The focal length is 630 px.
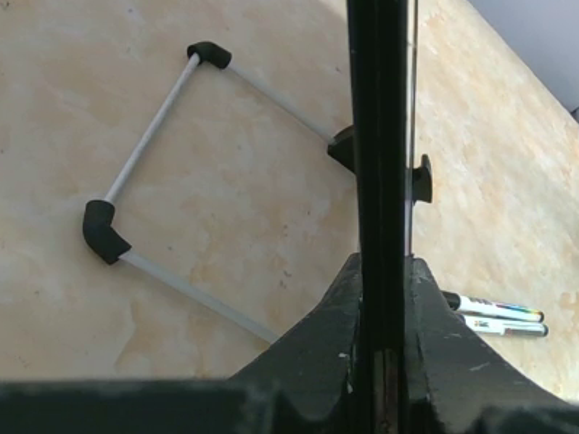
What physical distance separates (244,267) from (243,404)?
25.8 centimetres

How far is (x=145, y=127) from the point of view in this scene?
0.996 feet

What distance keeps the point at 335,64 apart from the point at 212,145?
0.527 feet

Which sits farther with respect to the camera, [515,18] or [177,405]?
[515,18]

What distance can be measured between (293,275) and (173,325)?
7.4 centimetres

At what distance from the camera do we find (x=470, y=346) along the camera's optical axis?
9.3 cm

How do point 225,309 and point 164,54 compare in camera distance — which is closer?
point 225,309

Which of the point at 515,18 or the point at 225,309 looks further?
the point at 515,18

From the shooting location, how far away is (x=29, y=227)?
243 mm

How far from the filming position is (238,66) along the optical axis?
1.229 feet

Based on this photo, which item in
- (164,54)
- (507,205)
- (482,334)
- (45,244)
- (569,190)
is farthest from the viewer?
(569,190)

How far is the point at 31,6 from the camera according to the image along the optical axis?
0.299 metres

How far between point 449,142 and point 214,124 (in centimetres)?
23.9

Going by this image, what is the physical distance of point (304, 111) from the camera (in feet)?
1.289

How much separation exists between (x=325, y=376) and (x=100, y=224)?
194 mm

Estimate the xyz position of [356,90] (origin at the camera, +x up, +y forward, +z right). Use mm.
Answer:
(14, 69, 7)

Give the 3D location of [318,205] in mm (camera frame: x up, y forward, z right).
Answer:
(7, 353, 17)

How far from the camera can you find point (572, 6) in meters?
0.760

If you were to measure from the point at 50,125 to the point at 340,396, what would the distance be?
229mm

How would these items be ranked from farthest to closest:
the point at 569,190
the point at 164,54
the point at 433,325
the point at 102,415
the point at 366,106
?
the point at 569,190, the point at 164,54, the point at 433,325, the point at 366,106, the point at 102,415

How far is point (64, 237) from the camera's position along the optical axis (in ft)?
0.821

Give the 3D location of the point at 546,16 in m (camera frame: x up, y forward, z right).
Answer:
(0.264, 0.777, 0.338)

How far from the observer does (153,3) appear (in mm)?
354
